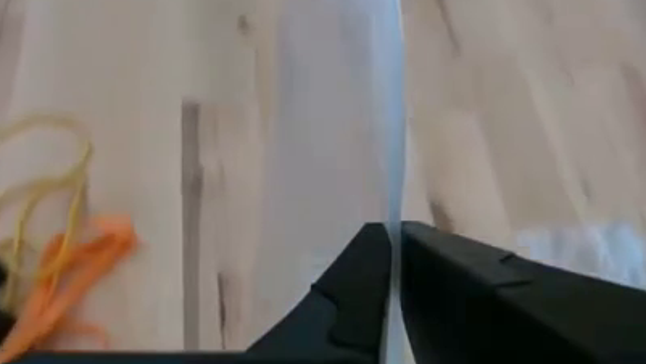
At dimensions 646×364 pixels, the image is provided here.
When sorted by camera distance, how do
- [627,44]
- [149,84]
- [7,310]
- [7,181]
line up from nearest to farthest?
1. [7,310]
2. [7,181]
3. [149,84]
4. [627,44]

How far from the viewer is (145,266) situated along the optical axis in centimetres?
25.5

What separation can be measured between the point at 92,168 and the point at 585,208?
0.897ft

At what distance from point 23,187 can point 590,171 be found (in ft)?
1.03

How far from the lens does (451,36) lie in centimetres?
34.4

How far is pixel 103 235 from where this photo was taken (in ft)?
0.84

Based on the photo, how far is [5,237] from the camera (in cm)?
25.1

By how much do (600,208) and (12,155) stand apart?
32.4cm

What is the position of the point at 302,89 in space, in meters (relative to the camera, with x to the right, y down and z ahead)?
(-0.012, -0.055, 0.307)

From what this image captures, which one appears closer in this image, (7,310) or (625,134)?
(7,310)

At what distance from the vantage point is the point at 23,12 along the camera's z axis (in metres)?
0.31

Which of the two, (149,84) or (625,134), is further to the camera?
(625,134)

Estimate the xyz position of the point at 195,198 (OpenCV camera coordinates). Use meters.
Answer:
(-0.065, 0.008, 0.273)

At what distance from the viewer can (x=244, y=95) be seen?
11.94 inches

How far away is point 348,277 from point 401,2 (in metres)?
0.31

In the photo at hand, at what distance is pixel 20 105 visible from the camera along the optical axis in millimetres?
283

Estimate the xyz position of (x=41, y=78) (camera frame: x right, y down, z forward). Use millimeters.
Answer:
(-157, -58, 292)

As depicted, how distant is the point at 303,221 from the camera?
0.27 metres

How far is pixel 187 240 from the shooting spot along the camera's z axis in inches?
10.34

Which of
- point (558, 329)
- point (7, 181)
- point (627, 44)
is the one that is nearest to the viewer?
point (558, 329)

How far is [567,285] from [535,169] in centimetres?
26.4

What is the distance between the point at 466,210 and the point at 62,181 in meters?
0.21
